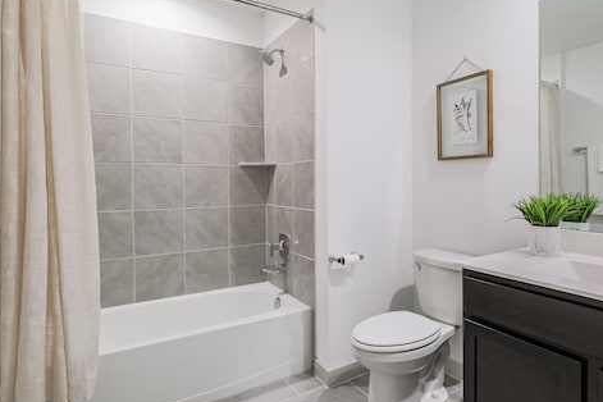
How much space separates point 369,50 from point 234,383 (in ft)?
6.99

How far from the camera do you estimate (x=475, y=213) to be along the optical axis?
1959 millimetres

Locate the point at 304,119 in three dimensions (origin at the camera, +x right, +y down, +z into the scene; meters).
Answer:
(0.03, -0.53, 2.29)

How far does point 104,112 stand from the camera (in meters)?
2.46

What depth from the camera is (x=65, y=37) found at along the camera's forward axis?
65.5 inches

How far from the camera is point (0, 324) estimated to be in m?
1.60

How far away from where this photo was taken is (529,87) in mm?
1652

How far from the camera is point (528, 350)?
122 centimetres

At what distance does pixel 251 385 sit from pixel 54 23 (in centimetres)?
208

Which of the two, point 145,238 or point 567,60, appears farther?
point 145,238

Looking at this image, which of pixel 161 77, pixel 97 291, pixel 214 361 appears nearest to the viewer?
pixel 97 291

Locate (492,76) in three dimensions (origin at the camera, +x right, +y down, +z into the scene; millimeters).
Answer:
(1042, -680, 1812)

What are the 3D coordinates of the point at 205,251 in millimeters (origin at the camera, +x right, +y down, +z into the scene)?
(-691, 365, 2786)

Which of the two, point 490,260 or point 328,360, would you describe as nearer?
point 490,260

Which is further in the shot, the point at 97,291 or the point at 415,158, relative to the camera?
the point at 415,158

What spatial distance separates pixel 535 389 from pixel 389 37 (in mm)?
2026

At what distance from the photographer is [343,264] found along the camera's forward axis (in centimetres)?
210

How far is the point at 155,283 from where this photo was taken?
266 centimetres

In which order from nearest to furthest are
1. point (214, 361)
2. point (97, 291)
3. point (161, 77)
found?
point (97, 291), point (214, 361), point (161, 77)

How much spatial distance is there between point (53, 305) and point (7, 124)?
0.77 metres

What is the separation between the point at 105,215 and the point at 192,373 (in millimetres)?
1170

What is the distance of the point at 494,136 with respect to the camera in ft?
6.04

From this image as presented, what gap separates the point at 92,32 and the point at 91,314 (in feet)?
5.74
